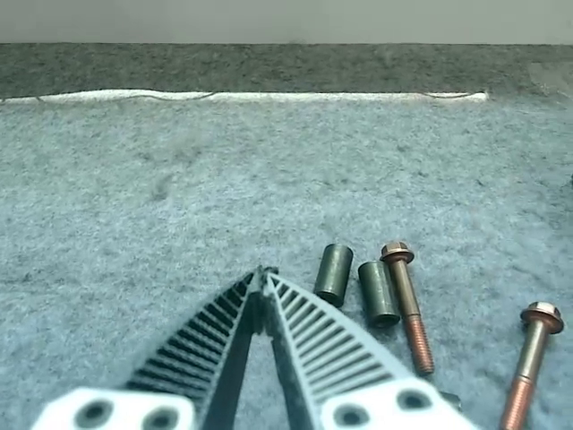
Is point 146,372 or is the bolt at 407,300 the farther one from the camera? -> the bolt at 407,300
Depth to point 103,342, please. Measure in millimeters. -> 215 millimeters
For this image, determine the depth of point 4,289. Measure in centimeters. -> 23.5 centimeters
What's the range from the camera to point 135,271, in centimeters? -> 24.4 centimeters
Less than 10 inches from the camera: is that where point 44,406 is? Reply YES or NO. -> YES
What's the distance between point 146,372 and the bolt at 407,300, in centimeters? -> 17.0 centimeters
